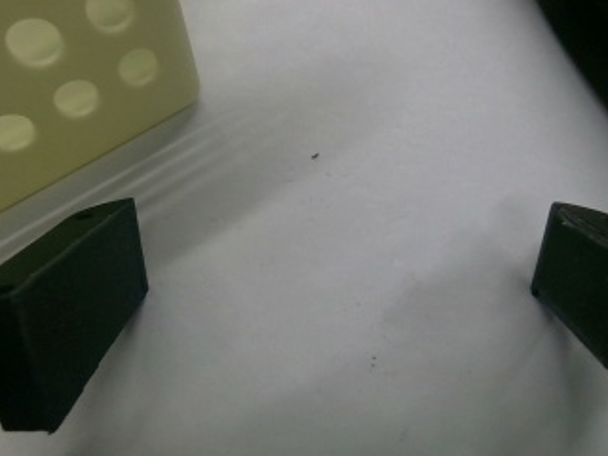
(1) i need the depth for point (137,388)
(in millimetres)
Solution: The camera is 87 mm from point (137,388).
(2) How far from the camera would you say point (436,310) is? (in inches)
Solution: About 3.7 in from the camera.
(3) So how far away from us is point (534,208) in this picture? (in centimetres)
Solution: 10.5 cm, roughly.
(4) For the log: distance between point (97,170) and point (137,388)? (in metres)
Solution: Just about 0.058 m.
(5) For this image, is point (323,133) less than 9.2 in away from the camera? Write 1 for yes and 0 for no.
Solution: 1
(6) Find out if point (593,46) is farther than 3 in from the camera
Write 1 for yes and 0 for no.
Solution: 1
